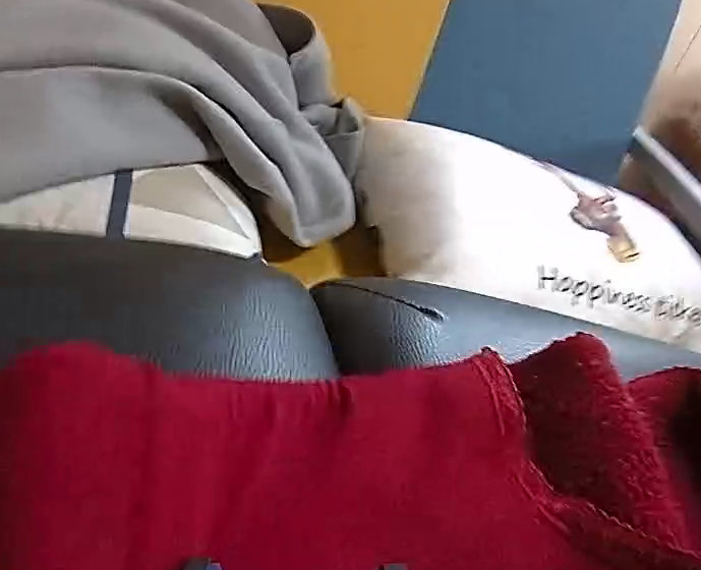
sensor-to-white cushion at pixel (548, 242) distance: 22 inches
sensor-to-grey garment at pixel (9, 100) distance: 14 inches
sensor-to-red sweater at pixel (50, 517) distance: 4 inches
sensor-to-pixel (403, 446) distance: 7 inches
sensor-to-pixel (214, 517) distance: 5 inches
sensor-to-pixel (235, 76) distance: 20 inches
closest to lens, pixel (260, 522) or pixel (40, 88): pixel (260, 522)
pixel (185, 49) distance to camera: 18 inches
